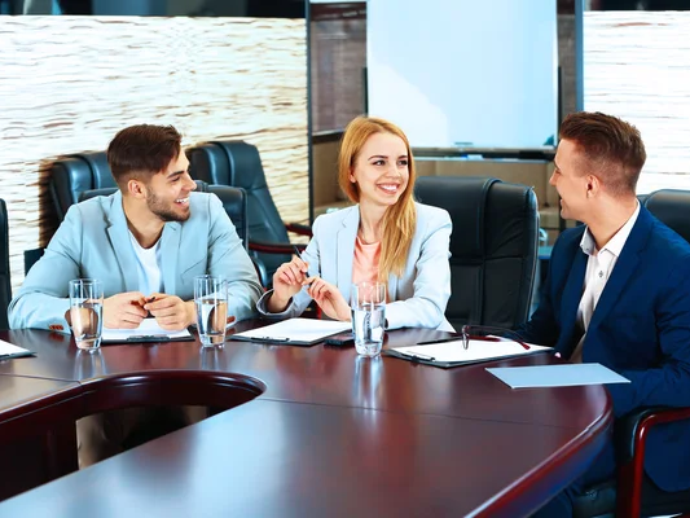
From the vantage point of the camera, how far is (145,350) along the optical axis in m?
2.67

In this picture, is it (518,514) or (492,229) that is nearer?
(518,514)

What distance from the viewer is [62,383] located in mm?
2372

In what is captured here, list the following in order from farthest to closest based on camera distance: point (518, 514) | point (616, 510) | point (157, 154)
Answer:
point (157, 154)
point (616, 510)
point (518, 514)

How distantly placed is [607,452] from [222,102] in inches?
160

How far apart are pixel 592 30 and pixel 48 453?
153 inches

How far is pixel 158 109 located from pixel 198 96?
1.20ft

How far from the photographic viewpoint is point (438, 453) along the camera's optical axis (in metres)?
1.84

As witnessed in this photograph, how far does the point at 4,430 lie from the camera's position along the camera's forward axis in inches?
85.8

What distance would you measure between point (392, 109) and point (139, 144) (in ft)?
11.0

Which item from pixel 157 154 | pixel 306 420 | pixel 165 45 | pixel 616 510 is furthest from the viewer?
pixel 165 45

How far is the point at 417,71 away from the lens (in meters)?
6.39

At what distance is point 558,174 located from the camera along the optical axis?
2.82m

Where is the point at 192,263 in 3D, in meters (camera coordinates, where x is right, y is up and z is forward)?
(-0.46, -0.01, 3.27)

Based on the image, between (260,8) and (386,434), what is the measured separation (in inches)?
183

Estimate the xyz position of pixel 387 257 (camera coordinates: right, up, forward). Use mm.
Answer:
(127, 6, 3235)

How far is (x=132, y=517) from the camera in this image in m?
1.58

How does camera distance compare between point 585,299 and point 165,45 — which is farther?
point 165,45

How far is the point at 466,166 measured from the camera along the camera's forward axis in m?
6.38

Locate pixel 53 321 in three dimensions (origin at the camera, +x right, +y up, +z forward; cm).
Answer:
(-78, -17, 291)

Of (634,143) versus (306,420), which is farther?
(634,143)

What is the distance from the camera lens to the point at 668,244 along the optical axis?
2607 millimetres

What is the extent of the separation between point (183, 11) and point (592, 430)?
4237mm
